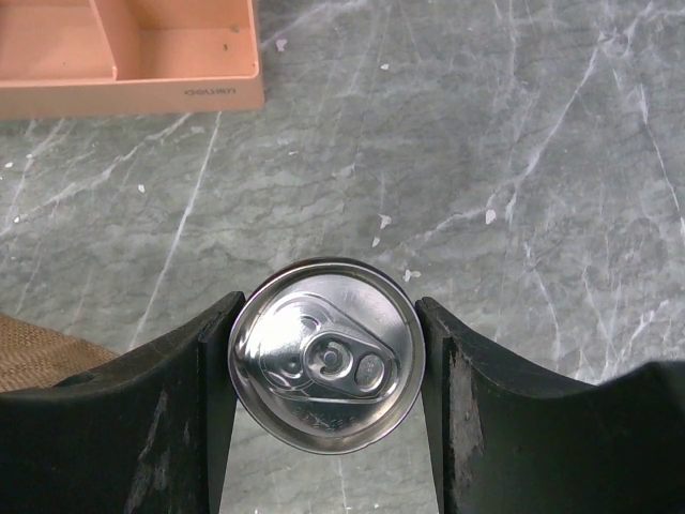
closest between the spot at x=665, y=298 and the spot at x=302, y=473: The spot at x=302, y=473
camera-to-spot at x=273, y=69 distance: 12 in
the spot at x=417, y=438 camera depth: 11 in
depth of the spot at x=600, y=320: 12 in
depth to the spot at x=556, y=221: 12 in
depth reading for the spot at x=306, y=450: 5 in
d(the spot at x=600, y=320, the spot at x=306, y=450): 11 in
